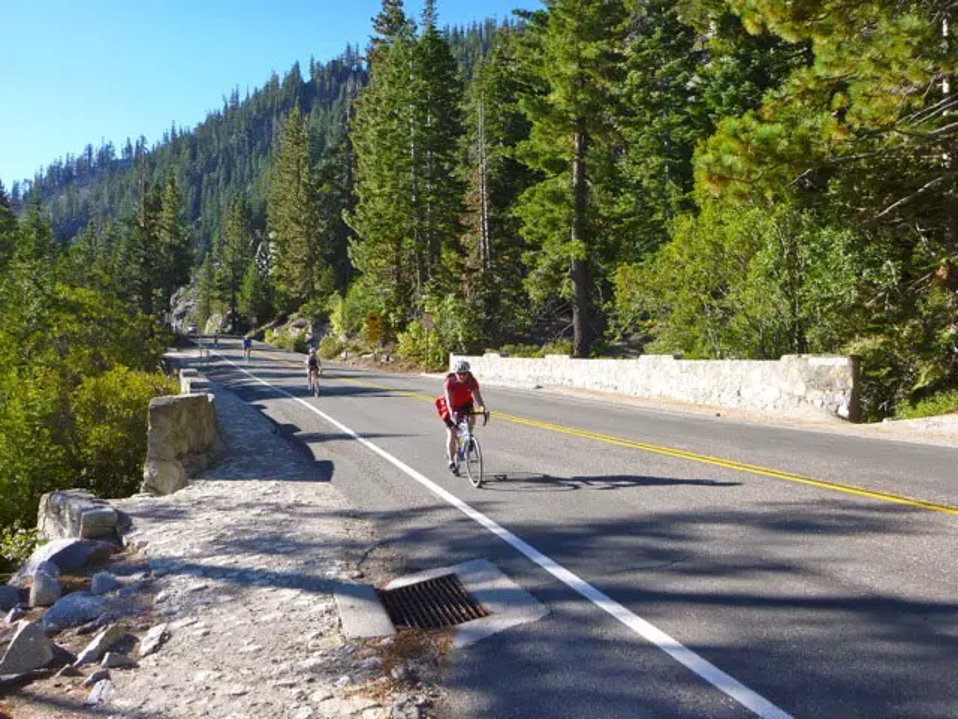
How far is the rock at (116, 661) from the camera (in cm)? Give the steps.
Opposite edges: (100, 663), (137, 664)
True span ≈ 23.3 cm
Span in pixels = √((137 − 100)² + (664 − 663)²) = 37 px
Focal length ≈ 660 px
Depth = focal length × true span ÷ span in pixels = 660 × 23.3 ÷ 37 = 415.6 cm
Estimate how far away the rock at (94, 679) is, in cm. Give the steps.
Opposite edges: (81, 683), (109, 672)
True span ≈ 18.2 cm
Span in pixels = √((109 − 81)² + (683 − 672)²) = 30 px
Depth = focal length × true span ÷ span in pixels = 660 × 18.2 ÷ 30 = 400.4 cm
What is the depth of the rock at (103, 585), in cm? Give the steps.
Opposite edges: (90, 583), (120, 583)
True span ≈ 25.3 cm
Span in pixels = 120 − 90 = 30 px
Depth = focal length × true span ÷ span in pixels = 660 × 25.3 ÷ 30 = 556.6 cm
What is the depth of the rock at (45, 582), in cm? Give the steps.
Opposite edges: (45, 561), (45, 606)
True span ≈ 38.4 cm
Span in pixels = 606 − 561 = 45 px
Depth = focal length × true span ÷ span in pixels = 660 × 38.4 ÷ 45 = 563.2 cm
